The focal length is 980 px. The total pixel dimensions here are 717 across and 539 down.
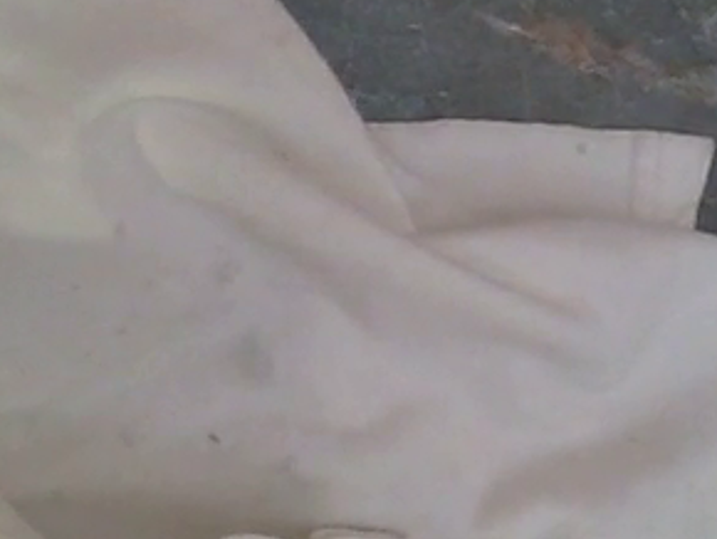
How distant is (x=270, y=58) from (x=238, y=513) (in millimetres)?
100

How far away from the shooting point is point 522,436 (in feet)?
0.795

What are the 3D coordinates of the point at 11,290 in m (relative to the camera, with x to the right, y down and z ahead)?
(-0.069, 0.004, 0.193)

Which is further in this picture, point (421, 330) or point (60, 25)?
point (421, 330)

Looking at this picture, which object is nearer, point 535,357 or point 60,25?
point 60,25

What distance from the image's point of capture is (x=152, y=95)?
203 millimetres

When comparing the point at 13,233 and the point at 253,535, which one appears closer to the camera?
the point at 13,233

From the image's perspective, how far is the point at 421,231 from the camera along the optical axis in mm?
229

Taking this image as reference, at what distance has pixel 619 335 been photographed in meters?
0.253

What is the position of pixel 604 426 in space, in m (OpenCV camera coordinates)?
(0.064, 0.041, 0.252)

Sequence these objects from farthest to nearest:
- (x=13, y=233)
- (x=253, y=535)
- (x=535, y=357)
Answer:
(x=535, y=357), (x=253, y=535), (x=13, y=233)

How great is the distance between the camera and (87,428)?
0.200 metres

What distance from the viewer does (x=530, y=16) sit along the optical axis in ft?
0.787

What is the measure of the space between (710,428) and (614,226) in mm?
66

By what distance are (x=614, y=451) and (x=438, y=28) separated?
0.117 meters

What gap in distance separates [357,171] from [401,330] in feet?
0.125

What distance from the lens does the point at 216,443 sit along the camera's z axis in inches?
8.29

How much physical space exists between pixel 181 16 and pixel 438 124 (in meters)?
0.064

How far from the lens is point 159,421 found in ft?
0.674

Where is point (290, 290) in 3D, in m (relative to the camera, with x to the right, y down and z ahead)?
(-0.015, 0.005, 0.217)

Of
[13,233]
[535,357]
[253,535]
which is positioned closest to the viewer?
[13,233]

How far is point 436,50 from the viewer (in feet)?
0.753
